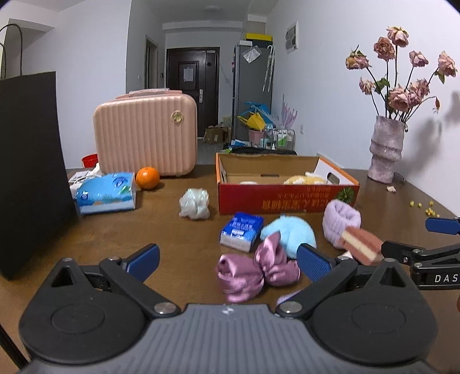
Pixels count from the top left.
Q: Which side of the photo, top or bottom, should a crop start from so that the blue tissue pack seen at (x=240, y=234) disappears before the orange seen at (x=147, y=177)?
A: Bottom.
Q: Suppose a bug flipped the camera feed horizontally. Would the blue tissue pack then show up to the left or right of the orange seen at (x=147, y=177)?
A: Left.
Q: Wedging a spacer between the orange seen at (x=147, y=177) and the blue tissue pack, should it be placed just right or left of the orange seen at (x=147, y=177) in the image?
A: Right.
Q: Which vertical rule-of-thirds line is the pink case seen at (x=144, y=127) nearer to: left or right?
A: Left.
